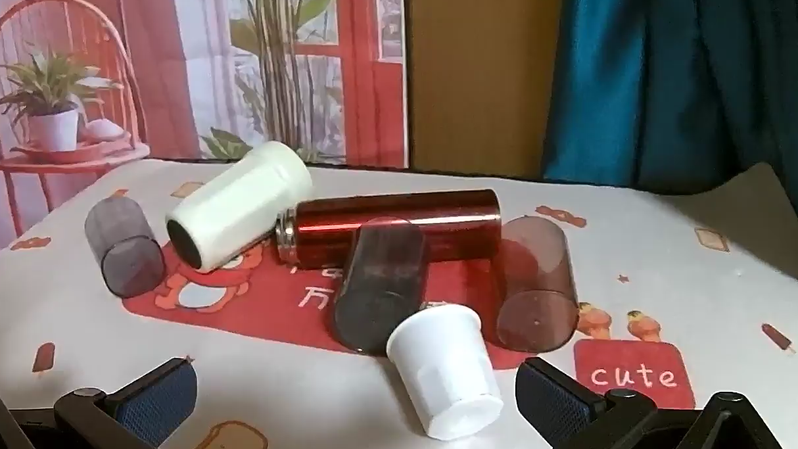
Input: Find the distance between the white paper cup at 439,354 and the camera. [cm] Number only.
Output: 28.7
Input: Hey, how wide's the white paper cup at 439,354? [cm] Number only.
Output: 5.3
